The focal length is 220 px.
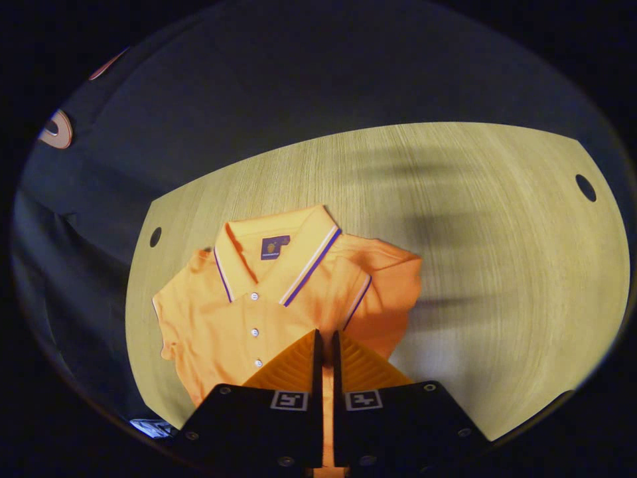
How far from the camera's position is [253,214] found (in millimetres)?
271

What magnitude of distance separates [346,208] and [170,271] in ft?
1.008

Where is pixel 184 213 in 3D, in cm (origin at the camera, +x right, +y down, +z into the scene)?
(-25.2, -5.6, 34.4)

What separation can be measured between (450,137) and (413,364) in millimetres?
297

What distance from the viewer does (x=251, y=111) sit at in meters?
0.229

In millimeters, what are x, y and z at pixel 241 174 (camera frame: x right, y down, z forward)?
(-127, -121, 320)

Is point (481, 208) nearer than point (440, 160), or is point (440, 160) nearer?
point (481, 208)

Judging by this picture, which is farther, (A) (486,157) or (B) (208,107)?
(B) (208,107)

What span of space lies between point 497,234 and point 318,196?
0.655 ft

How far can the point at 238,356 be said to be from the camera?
0.636ft

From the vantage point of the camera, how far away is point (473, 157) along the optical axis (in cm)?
18.7

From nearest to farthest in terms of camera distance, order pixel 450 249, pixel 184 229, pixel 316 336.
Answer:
pixel 316 336 < pixel 450 249 < pixel 184 229

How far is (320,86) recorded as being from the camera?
0.191m

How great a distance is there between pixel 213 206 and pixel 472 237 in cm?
35.2

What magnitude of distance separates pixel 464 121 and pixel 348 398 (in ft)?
1.190

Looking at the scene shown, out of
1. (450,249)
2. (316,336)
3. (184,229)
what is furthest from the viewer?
(184,229)

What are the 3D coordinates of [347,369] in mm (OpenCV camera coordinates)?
(14, 75, 89)

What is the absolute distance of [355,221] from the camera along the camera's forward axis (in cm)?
21.4

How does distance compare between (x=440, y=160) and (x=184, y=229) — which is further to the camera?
(x=184, y=229)

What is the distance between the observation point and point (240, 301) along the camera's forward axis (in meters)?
0.225

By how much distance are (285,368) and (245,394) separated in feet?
0.113

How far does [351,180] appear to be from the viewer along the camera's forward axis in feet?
0.771

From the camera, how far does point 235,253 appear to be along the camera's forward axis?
0.815 ft
